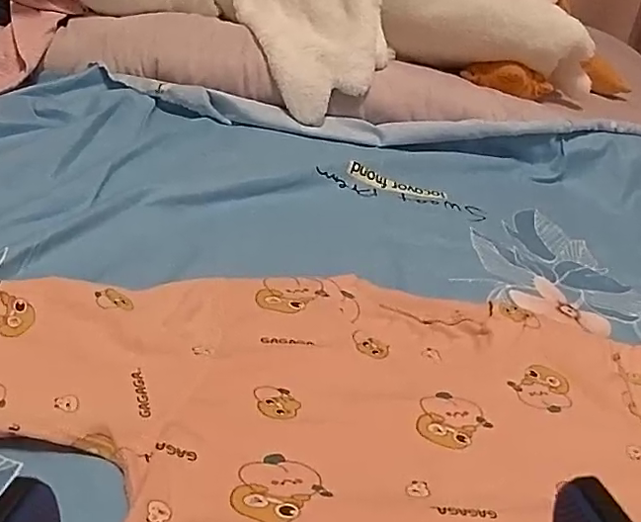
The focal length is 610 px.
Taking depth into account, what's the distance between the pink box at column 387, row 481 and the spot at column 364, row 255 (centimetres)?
No pink box visible

Please estimate how far the spot at column 444, row 397 lies from the spot at column 620, row 133. Answer in centimetres.
53.6 cm

Of the two, the blue bedspread at column 412, row 181 and the spot at column 170, row 398, which is closest to the camera?
The spot at column 170, row 398

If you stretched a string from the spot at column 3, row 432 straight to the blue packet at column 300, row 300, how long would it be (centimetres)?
Not in the image

Based on this photo, what's the distance between the spot at column 220, row 63 and the spot at column 106, row 517 (centimetres)?
55.2 cm

